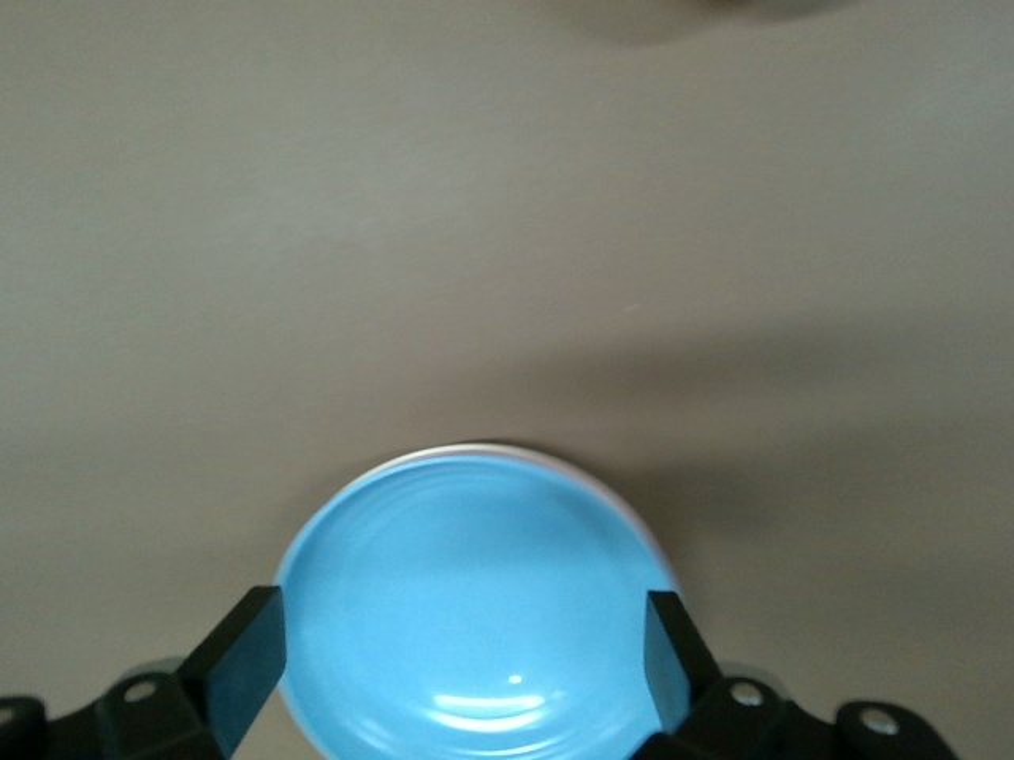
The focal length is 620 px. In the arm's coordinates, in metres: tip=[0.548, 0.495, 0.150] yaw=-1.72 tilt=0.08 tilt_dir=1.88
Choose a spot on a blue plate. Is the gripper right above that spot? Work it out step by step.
Blue plate: at (466, 586)
Where the gripper would land: (505, 465)
Gap right in the picture: about -0.022 m
Gap up in the picture: about -0.069 m
Picture right, in the arm's axes = (cos(yaw), sin(yaw)) = (cos(-1.72), sin(-1.72)) = (-0.149, -0.989)
Picture up, in the arm's axes = (-sin(yaw), cos(yaw)) = (0.989, -0.149)
Move = gap right * picture right + gap up * picture up = -0.022 * (-0.149, -0.989) + (-0.069) * (0.989, -0.149) = (-0.065, 0.032) m
Target = tip + move = (0.548, 0.495) + (-0.065, 0.032) = (0.483, 0.527) m
Length of the move = sqrt((-0.065)^2 + 0.032^2) = 0.072 m
Lined up (within 0.02 m)? 0.072 >= 0.02, so no
